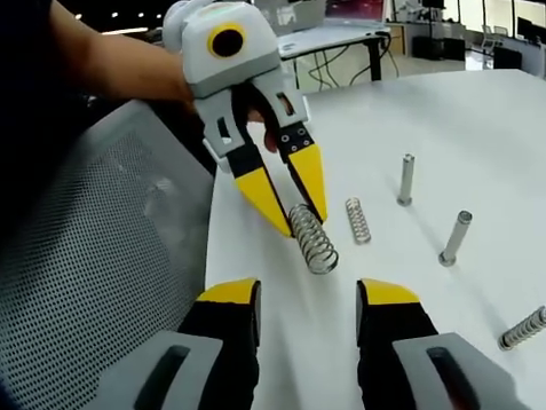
> Edge to edge, how wide is the spring @ (317, 249) in cm? Format: JSON
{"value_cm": 1.6}
> Can you tell how far the spring @ (317, 249) is from the camera in cm? Format: JSON
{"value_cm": 12.5}
